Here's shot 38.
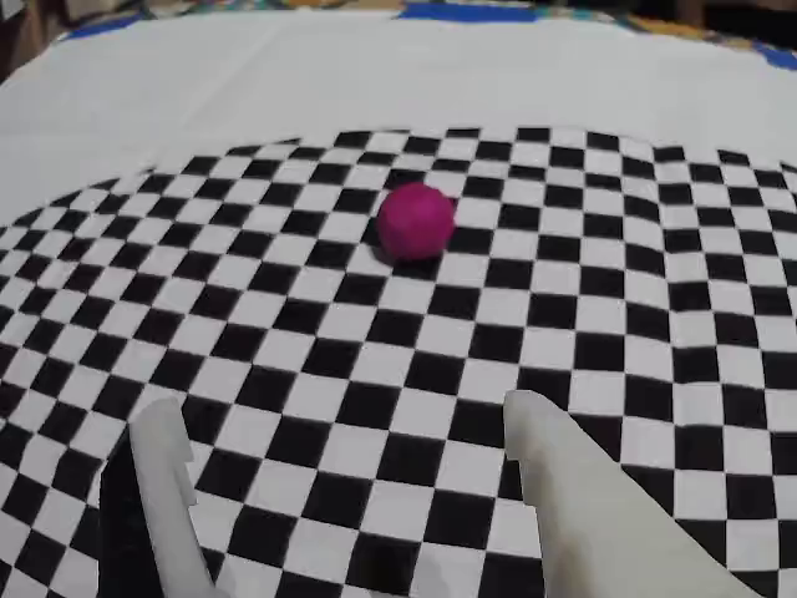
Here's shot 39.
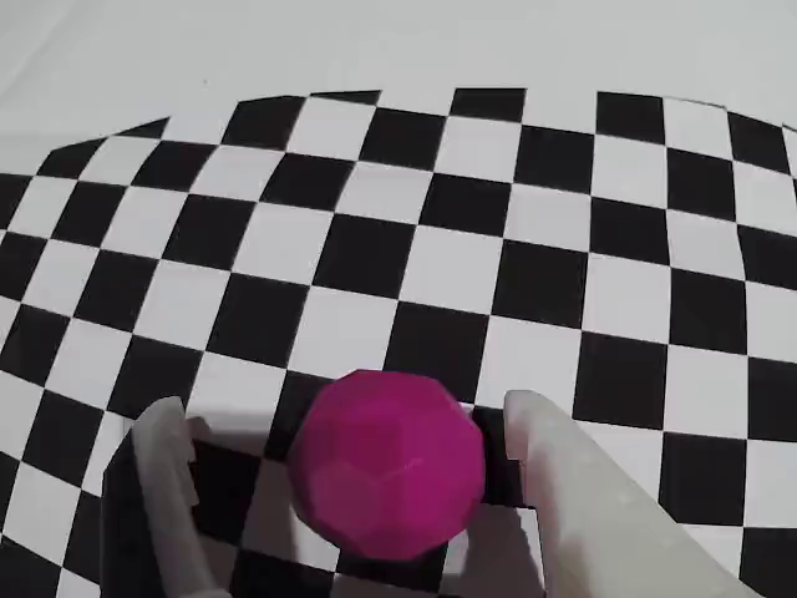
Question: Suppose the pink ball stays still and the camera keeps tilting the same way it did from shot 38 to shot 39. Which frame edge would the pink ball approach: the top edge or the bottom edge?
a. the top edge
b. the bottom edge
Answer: b

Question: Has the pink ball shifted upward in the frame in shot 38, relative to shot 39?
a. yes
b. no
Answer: a

